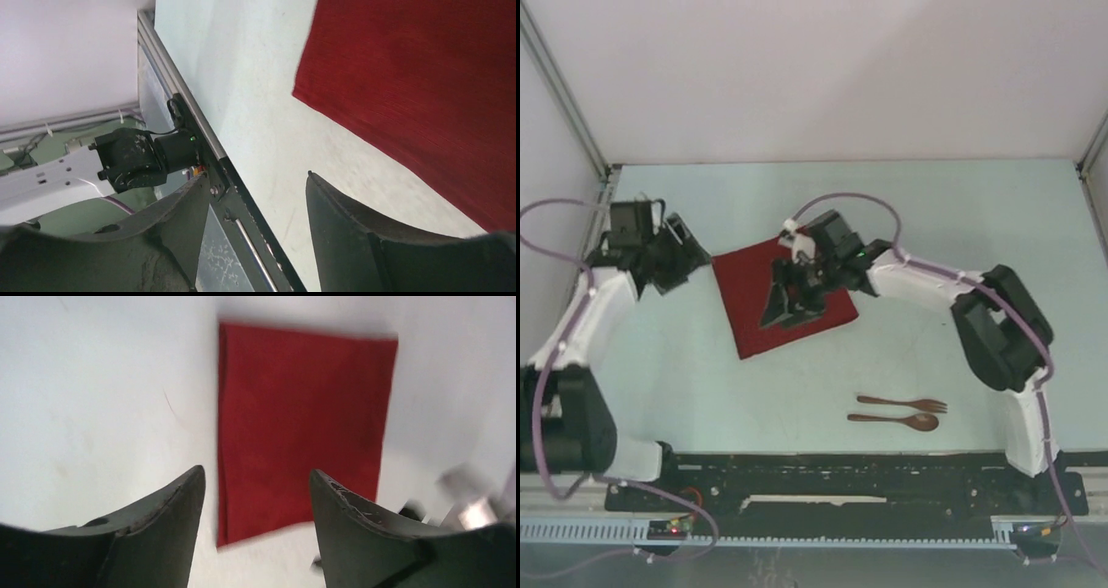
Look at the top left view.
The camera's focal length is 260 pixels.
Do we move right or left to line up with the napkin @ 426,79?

Right

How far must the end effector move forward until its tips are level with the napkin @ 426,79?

0.042 metres

